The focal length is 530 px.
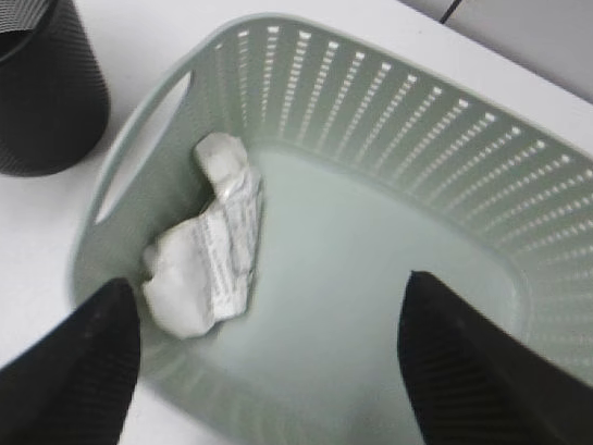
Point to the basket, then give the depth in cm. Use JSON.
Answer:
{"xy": [385, 108], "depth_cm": 21.9}

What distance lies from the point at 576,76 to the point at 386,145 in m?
0.14

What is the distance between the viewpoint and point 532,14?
28.8 centimetres

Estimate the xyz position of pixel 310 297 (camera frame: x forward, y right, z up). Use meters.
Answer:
(0.254, 0.007, -0.035)

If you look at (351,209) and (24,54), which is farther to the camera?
(351,209)

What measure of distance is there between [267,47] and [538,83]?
0.585 feet

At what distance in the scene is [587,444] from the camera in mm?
64

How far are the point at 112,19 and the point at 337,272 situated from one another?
0.558ft

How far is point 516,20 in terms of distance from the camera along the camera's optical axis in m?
0.30

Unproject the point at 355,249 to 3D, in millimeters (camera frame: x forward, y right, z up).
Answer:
(261, 29, -13)

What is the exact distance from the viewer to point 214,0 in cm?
28.5

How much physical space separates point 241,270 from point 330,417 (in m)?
0.08

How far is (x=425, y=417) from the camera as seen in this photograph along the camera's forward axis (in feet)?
0.36

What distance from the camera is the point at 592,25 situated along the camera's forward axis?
0.906 feet

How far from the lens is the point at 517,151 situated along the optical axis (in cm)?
20.7

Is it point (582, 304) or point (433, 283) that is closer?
point (433, 283)

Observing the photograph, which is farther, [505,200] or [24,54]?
[505,200]

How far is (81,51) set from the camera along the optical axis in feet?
0.69
